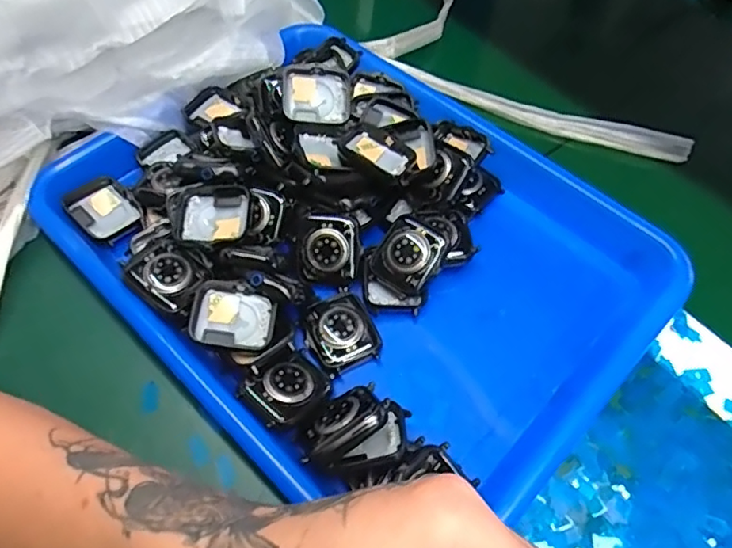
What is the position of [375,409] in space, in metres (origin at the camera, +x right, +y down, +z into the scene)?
(0.004, 0.064, 0.268)

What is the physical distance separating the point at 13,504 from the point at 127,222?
190 millimetres

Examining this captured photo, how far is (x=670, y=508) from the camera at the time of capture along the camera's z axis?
0.906 ft

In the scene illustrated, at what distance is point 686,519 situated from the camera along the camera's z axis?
27.3 centimetres

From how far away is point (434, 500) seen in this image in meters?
0.161

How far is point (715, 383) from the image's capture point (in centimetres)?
31.1

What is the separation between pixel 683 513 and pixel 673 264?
12.9 cm

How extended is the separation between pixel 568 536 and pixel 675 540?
0.165 ft

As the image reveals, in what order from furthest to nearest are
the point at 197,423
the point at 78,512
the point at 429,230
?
1. the point at 429,230
2. the point at 197,423
3. the point at 78,512

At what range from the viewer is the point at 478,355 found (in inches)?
12.67

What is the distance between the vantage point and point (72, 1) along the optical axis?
0.320m

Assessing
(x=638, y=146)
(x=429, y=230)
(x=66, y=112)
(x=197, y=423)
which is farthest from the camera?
(x=638, y=146)

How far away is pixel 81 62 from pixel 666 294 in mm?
357

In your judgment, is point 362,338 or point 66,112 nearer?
point 362,338

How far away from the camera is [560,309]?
333 millimetres

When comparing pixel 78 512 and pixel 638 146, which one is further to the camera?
pixel 638 146

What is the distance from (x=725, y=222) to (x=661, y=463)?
2.726 ft

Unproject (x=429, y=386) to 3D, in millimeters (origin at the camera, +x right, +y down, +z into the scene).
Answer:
(35, 62, 312)

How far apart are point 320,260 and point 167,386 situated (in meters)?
0.108

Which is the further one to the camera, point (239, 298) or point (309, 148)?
point (309, 148)

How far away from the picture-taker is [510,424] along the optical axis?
297 mm

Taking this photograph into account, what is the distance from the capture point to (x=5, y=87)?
0.318 meters

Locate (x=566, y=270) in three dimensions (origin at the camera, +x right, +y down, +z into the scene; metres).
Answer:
(0.123, -0.002, 0.346)
